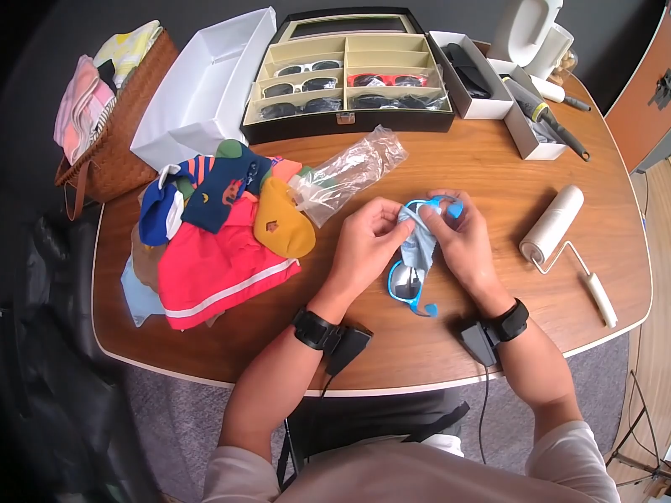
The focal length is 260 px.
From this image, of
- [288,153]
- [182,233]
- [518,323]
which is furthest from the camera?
[288,153]

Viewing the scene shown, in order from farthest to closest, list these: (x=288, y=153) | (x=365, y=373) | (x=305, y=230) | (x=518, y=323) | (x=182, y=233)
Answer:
(x=288, y=153)
(x=305, y=230)
(x=365, y=373)
(x=182, y=233)
(x=518, y=323)

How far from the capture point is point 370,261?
0.278 m

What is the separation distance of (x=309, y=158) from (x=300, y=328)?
11.01 inches

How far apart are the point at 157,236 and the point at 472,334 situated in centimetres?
40.3

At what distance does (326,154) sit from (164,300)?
0.332 meters

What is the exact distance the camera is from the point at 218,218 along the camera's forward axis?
29.0 centimetres

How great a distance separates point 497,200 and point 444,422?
1.388 feet

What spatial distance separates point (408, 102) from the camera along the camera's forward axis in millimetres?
356

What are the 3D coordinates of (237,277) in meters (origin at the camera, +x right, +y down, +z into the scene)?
(-0.143, 0.037, 0.358)

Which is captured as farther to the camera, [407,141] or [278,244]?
[407,141]

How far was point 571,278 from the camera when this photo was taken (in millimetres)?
294

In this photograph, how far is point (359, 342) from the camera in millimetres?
288

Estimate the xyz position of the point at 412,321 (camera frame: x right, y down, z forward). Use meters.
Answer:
(0.098, 0.091, 0.318)

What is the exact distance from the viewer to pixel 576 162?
33.4 centimetres

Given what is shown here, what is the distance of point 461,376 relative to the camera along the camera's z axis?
0.955 feet

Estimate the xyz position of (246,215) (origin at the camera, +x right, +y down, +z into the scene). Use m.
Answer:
(-0.119, -0.048, 0.331)

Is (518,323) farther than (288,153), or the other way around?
(288,153)

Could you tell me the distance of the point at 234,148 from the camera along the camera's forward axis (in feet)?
1.000

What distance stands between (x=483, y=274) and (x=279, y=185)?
0.273 metres

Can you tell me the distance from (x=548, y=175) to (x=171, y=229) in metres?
0.596

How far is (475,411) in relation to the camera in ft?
2.807
